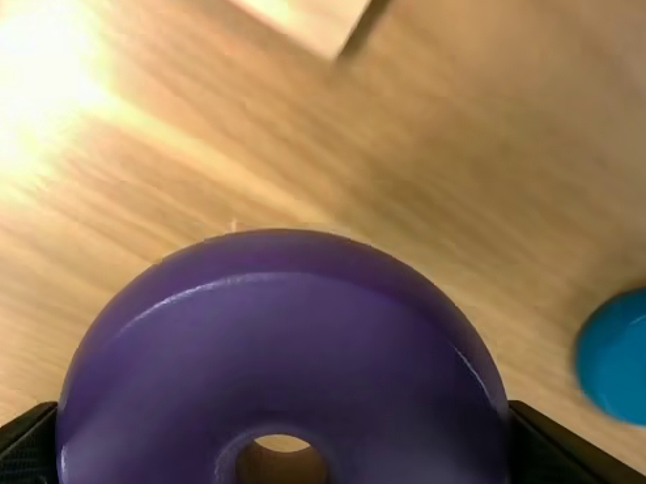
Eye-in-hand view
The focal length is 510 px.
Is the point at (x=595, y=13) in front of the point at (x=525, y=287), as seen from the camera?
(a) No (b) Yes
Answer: (b) Yes
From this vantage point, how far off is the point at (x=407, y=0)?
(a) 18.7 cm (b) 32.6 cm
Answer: (a) 18.7 cm
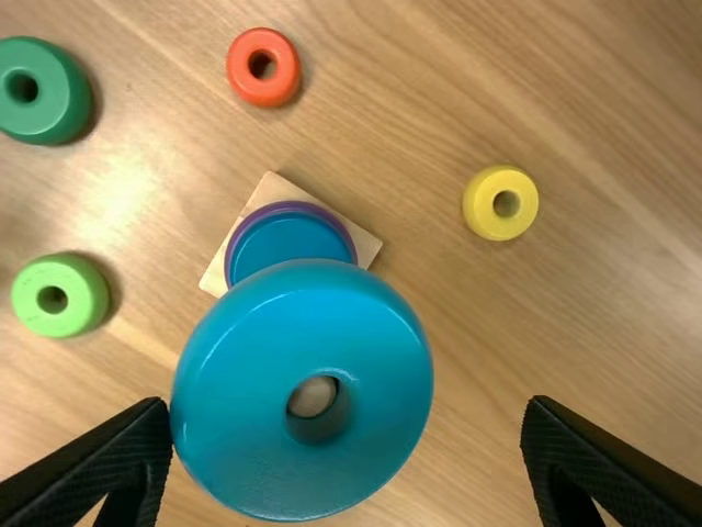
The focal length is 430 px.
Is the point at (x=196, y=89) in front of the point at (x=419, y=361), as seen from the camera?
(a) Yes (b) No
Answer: (b) No
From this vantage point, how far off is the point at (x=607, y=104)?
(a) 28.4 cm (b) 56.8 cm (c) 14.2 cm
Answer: (a) 28.4 cm
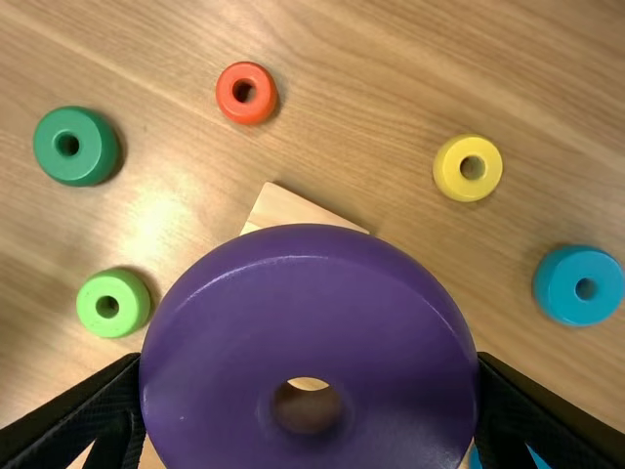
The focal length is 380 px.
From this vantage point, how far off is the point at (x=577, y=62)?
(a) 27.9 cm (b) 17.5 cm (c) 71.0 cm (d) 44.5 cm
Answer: (a) 27.9 cm
